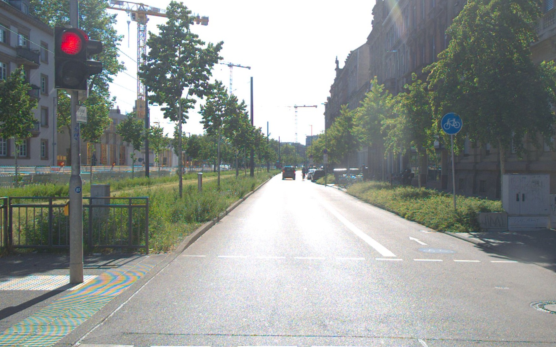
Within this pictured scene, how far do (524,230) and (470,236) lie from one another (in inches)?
81.1

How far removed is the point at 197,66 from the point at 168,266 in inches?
388

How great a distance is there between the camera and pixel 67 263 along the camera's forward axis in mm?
8574

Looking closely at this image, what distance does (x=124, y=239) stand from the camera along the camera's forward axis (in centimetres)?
1020

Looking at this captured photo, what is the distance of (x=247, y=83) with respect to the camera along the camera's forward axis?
168 ft

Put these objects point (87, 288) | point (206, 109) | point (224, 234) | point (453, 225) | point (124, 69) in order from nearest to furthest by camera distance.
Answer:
point (87, 288), point (224, 234), point (453, 225), point (206, 109), point (124, 69)

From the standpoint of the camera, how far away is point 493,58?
14.8 metres

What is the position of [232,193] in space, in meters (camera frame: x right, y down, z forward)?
(-2.18, 0.92, 25.56)

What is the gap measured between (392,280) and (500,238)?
18.8 feet

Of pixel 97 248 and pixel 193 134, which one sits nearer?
pixel 97 248

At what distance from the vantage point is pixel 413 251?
1040 centimetres

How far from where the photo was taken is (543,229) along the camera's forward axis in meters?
14.0

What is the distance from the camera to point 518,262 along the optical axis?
30.3ft

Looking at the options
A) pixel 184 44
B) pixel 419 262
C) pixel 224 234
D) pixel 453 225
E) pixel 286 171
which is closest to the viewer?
pixel 419 262

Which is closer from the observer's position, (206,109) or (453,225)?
(453,225)

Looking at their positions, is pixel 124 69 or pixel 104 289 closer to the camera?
pixel 104 289

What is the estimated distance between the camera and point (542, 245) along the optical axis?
35.8 ft

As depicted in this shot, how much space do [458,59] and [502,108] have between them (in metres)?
2.17

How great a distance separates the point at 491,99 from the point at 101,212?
1038 centimetres

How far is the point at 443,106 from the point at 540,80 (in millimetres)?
2816

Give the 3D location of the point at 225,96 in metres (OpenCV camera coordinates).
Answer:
(-2.58, -3.57, 26.17)

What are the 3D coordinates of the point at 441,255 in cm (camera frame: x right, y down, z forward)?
(306, 147, 988)

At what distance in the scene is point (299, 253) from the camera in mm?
9903
